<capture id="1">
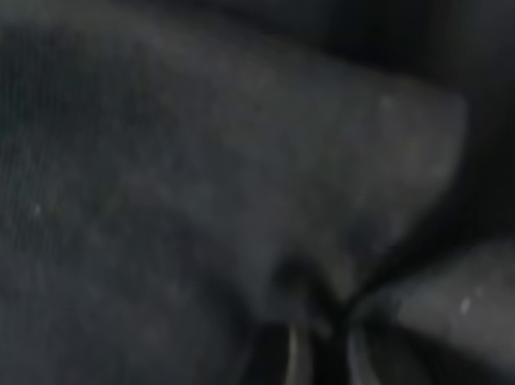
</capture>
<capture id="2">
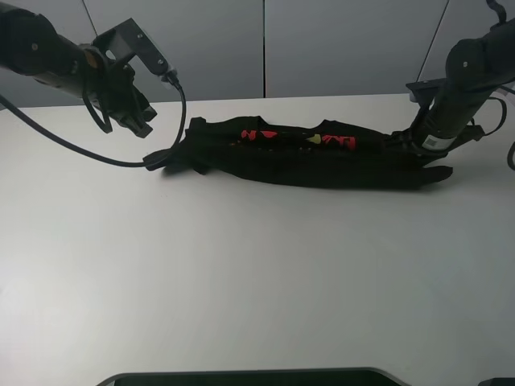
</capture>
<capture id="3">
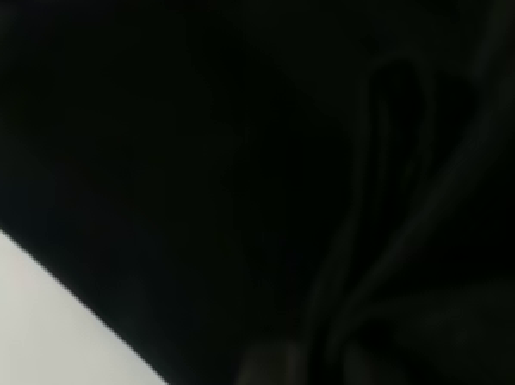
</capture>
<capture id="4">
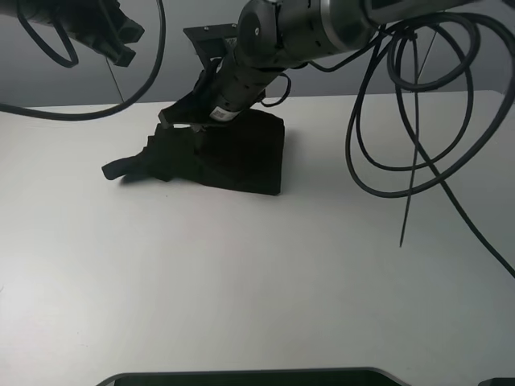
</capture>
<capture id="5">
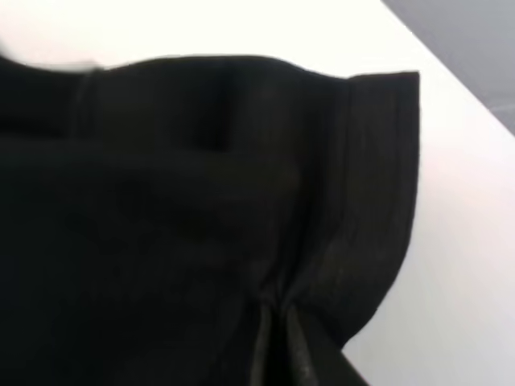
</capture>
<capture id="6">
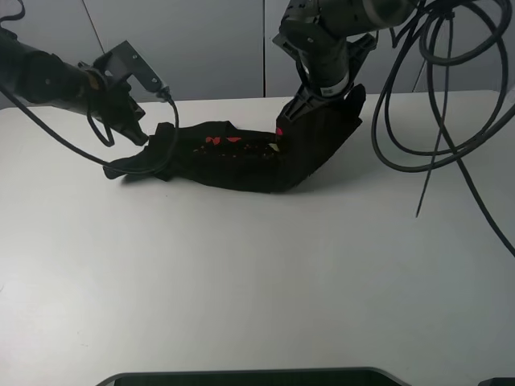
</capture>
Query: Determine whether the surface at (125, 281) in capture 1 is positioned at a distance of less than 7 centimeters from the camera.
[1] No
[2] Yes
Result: [1]
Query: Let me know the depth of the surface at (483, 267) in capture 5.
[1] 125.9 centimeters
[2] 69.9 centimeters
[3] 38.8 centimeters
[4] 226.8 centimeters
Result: [3]
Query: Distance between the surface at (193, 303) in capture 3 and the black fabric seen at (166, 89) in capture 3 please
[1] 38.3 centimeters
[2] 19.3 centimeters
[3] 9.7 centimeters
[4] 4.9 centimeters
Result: [4]
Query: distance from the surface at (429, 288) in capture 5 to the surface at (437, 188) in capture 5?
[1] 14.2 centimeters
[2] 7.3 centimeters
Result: [2]
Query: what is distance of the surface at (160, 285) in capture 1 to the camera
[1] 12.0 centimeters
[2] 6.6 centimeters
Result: [1]
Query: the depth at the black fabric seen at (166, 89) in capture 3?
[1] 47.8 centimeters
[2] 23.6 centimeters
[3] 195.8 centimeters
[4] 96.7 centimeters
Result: [2]
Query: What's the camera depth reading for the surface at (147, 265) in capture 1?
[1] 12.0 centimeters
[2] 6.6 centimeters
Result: [1]
